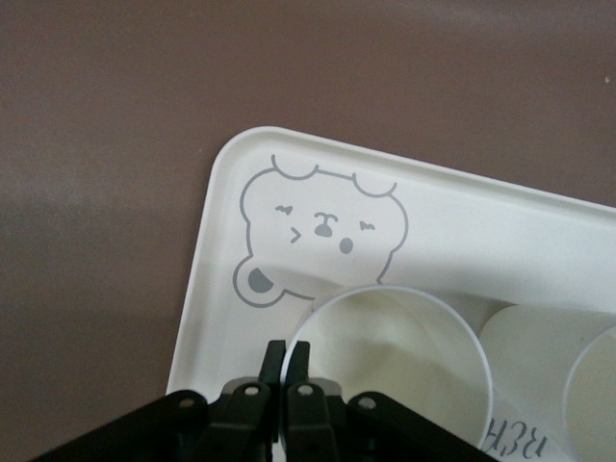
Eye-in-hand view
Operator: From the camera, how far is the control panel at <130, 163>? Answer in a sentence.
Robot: I don't see any control panel in this image.
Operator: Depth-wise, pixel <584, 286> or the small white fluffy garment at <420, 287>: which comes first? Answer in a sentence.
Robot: This image doesn't seem to have a small white fluffy garment in it.
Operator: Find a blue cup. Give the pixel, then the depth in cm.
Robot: I can't find the blue cup in this picture.
